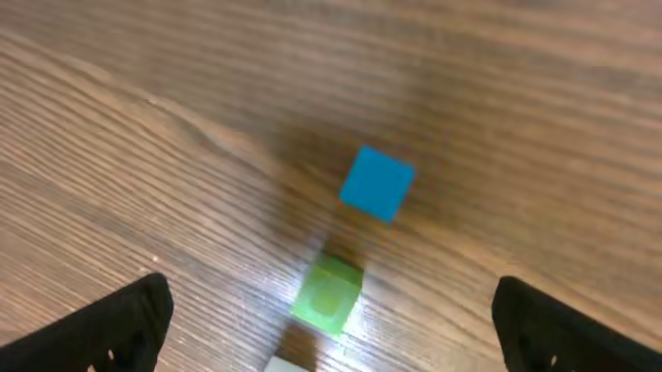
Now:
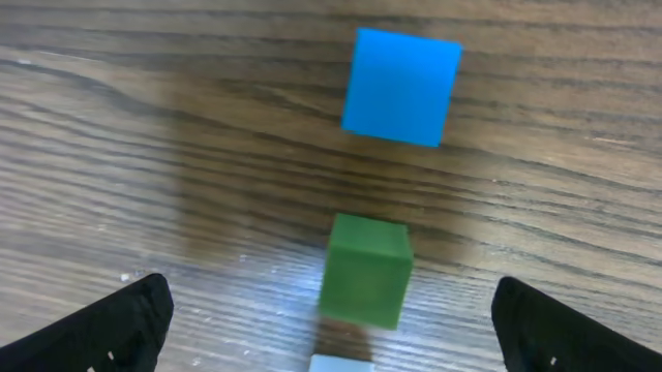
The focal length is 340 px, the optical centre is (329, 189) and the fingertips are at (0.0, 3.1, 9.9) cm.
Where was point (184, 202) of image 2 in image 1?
[220, 216]
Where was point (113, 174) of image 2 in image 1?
[179, 185]
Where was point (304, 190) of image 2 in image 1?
[304, 231]
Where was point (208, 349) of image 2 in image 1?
[194, 332]
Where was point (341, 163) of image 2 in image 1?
[333, 220]
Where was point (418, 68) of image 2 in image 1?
[389, 176]
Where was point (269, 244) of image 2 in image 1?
[268, 261]
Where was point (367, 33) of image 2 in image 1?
[366, 148]
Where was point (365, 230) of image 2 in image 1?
[336, 267]
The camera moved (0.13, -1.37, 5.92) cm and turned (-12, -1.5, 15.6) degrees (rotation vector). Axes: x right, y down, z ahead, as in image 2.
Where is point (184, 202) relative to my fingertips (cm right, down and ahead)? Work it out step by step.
Same point in image 1: (220, 216)
Lens distortion: small
Corrected for the turn = (220, 216) rotated by (12, 1.5, -15.6) degrees = (232, 172)
Disparity in x = 232 - 184 = 48 px
Pixels from centre = 232 - 329 = -97 px
Depth = (focal length × move right - pixels from centre × move ahead) / disparity = (340 × 0.13 - (-97) × 5.92) / 48 = (44.2 - (-574.24)) / 48 = 618.44 / 48 = 12.9 cm
Right of the camera = (x - centre x) × depth / focal length = (184 - 329) × 12.9 / 340 = -5.5 cm
Down from the camera = (y - centre y) × depth / focal length = (202 - 189) × 12.9 / 340 = 0.5 cm
From the fingertips = (right, down, depth) - fingertips = (-5.5, 0.5, 12.9) - (0.0, 3.1, 9.9) = (-5.5, -2.6, 3.0) cm
Would closing now pinch that exact spot? no
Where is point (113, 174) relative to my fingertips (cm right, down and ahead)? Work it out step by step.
Same point in image 1: (179, 185)
Lens distortion: small
Corrected for the turn = (179, 185) rotated by (12, 1.5, -15.6) degrees = (183, 154)
Disparity in x = 183 - 113 = 70 px
Pixels from centre = 183 - 329 = -146 px
Depth = (focal length × move right - pixels from centre × move ahead) / disparity = (340 × 0.13 - (-146) × 5.92) / 70 = (44.2 - (-864.32)) / 70 = 908.52 / 70 = 13.0 cm
Right of the camera = (x - centre x) × depth / focal length = (113 - 329) × 13.0 / 340 = -8.3 cm
Down from the camera = (y - centre y) × depth / focal length = (174 - 189) × 13.0 / 340 = -0.6 cm
From the fingertips = (right, down, depth) - fingertips = (-8.3, -0.6, 13.0) - (0.0, 3.1, 9.9) = (-8.3, -3.7, 3.1) cm
Would closing now pinch that exact spot? no
